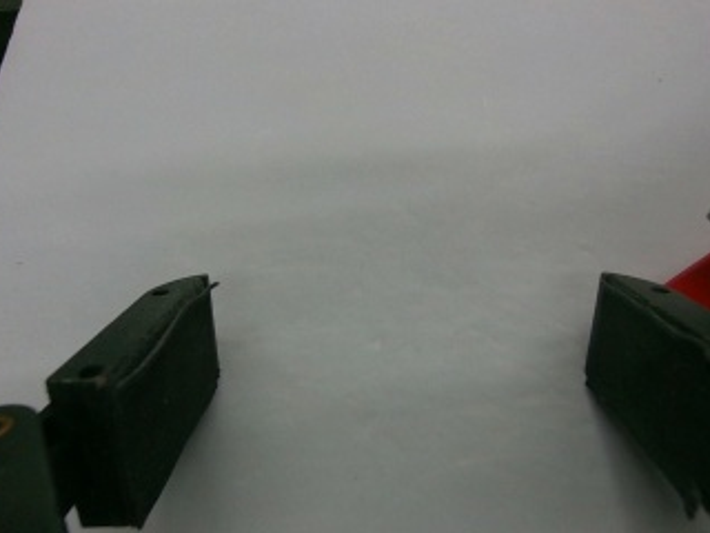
The distance from the camera to the spot at x=586, y=200 is 12.3 cm.
Taking depth into account, the spot at x=216, y=349 and the spot at x=32, y=196 are 7.2 cm apart.
A straight line from the spot at x=615, y=29 to the spot at x=549, y=58 would be 2.9 cm long.
